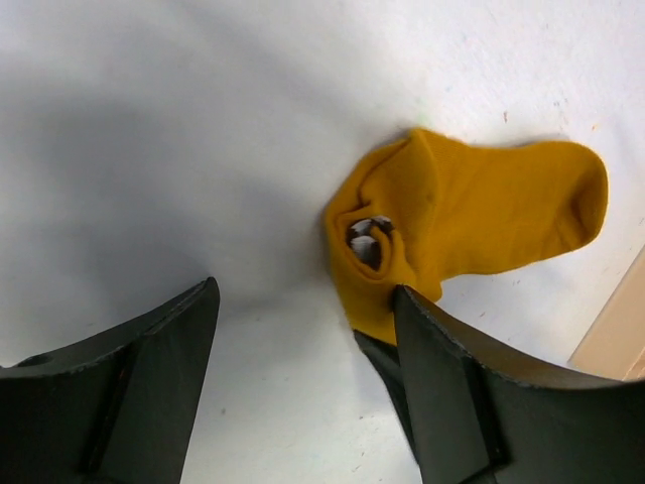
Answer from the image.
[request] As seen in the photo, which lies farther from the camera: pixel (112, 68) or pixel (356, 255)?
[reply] Pixel (356, 255).
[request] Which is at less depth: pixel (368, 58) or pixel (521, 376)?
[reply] Pixel (521, 376).
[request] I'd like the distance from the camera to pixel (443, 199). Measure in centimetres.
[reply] 20.1 cm.
